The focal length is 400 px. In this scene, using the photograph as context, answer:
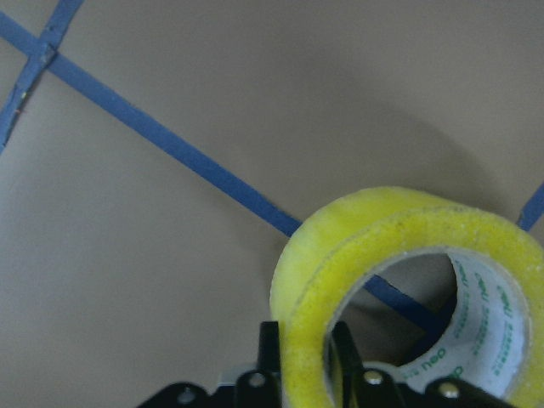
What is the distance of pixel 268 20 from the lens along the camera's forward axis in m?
0.182

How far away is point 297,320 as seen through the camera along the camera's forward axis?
143 millimetres

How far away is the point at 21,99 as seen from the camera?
19.2cm

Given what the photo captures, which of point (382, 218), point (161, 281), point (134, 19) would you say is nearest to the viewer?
point (382, 218)

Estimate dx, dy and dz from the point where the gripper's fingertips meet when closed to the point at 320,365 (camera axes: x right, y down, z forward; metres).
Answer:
(0.006, 0.002, -0.015)

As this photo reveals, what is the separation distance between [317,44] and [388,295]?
0.416ft

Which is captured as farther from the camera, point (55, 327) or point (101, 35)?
point (55, 327)

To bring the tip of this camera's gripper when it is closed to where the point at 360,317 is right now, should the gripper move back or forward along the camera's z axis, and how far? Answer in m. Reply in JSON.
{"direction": "forward", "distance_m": 0.042}

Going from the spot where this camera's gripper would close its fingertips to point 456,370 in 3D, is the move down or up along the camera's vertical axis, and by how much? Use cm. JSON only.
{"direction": "down", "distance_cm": 1.9}

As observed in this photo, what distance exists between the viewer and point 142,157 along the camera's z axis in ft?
0.638

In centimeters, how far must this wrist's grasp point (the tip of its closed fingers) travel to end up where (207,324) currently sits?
6.6

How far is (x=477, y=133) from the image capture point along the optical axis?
0.611 ft

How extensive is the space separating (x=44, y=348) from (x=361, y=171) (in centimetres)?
19.3

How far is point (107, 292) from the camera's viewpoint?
20.7 centimetres

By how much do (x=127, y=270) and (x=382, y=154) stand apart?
0.141 metres

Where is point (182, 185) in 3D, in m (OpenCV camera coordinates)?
(-0.045, -0.009, 0.196)

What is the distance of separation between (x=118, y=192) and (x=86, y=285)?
0.174 feet

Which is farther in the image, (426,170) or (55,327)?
(55,327)

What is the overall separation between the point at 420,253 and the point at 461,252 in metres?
0.015

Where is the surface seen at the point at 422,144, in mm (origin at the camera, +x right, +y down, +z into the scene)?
(70, -29, 188)

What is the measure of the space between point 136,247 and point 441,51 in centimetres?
17.5

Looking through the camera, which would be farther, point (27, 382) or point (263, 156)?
point (27, 382)

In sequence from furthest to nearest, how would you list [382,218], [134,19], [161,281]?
[161,281], [134,19], [382,218]

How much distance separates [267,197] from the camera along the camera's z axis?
19.5 centimetres

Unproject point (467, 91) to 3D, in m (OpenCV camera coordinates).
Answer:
(0.090, -0.052, 0.183)

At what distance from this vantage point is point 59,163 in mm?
197

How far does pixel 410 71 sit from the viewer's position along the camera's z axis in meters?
0.183
